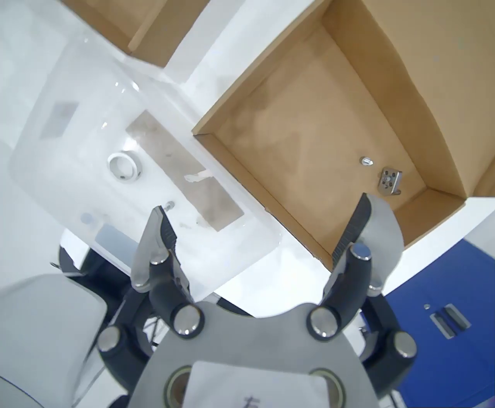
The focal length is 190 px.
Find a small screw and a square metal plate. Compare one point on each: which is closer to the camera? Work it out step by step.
Small screw: pixel (169, 204), depth: about 30.9 cm
Square metal plate: pixel (390, 181), depth: about 27.9 cm
Depths: 27.9 < 30.9
Closer: square metal plate
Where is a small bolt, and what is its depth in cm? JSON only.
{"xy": [367, 161], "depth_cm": 28.1}
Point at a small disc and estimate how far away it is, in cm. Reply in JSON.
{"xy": [86, 218], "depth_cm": 23.9}
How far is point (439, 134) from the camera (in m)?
0.217
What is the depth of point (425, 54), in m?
0.189
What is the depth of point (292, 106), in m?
0.257
